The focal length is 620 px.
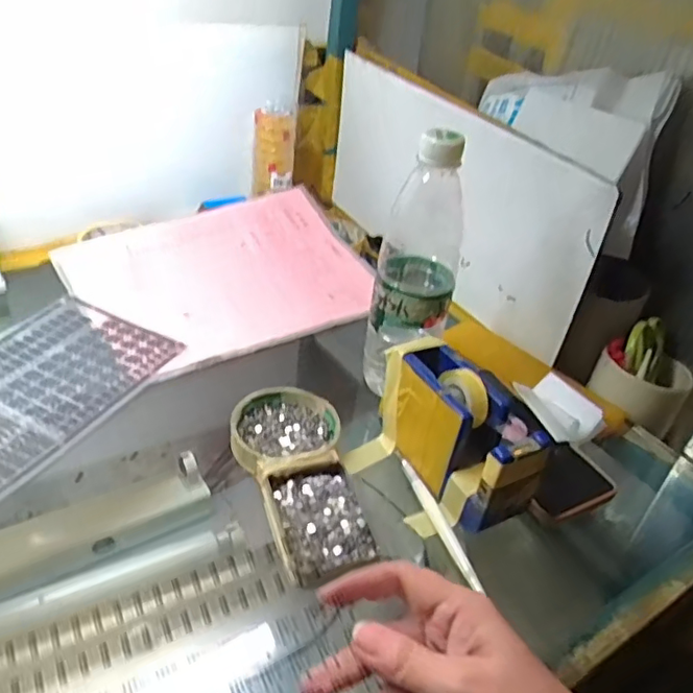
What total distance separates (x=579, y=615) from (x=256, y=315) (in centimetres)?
48.5

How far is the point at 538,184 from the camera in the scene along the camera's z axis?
1.924ft

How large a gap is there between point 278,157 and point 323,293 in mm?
197

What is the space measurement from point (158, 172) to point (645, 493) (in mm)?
640

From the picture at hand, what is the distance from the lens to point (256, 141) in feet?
2.512

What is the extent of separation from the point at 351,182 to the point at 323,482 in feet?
1.713

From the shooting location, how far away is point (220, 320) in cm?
62.8

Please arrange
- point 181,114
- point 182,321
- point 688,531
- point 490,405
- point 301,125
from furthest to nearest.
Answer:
point 301,125
point 181,114
point 182,321
point 688,531
point 490,405

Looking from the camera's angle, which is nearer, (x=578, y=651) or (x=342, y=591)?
(x=342, y=591)

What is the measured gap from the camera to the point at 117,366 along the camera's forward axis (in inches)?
21.54

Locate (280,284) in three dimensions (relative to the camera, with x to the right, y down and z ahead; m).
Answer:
(-0.076, -0.071, 0.710)

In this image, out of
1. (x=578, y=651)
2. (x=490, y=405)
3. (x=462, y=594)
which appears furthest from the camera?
(x=490, y=405)

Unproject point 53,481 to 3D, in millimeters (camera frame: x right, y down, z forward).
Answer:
(-305, 141, 647)

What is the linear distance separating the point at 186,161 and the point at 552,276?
1.494ft

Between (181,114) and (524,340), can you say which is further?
(181,114)

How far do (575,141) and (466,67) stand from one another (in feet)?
1.045

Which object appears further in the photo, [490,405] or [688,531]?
[688,531]

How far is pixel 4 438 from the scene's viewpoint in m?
0.464

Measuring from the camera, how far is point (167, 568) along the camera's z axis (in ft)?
1.712

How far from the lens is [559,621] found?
2.346ft

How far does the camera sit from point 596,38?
0.664 meters

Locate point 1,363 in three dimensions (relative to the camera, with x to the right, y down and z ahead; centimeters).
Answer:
(-29.7, 1.5, 53.5)

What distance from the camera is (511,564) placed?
0.741 m
